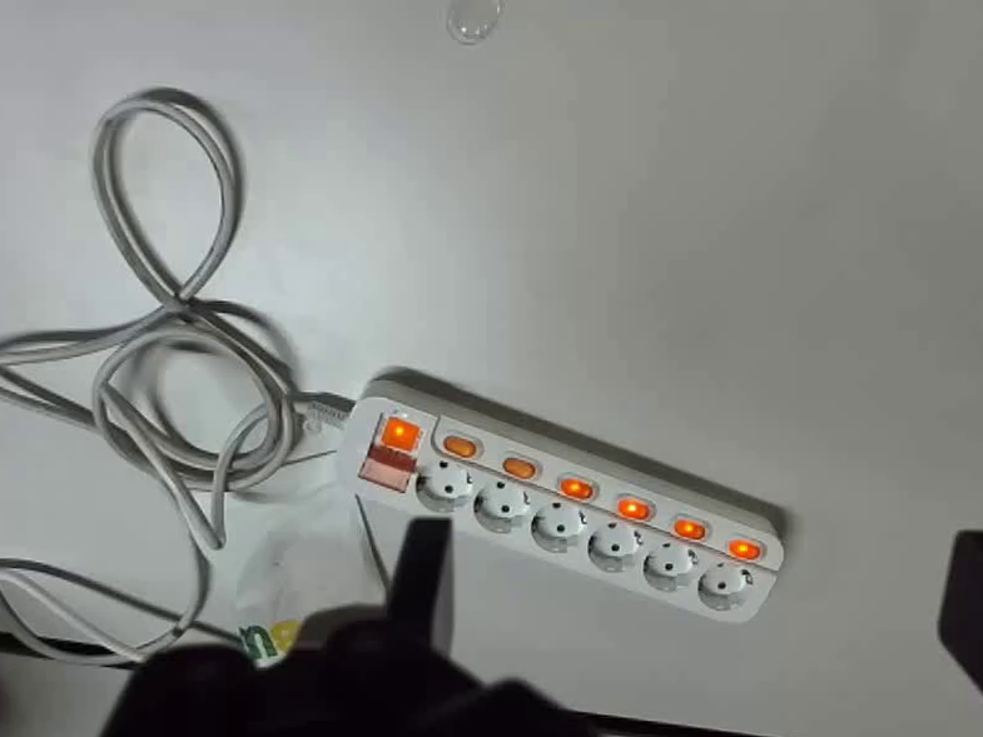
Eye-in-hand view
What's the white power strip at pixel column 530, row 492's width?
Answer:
83 millimeters
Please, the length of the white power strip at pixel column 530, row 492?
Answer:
315 millimeters
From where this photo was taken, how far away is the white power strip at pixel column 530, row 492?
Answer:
627 millimeters
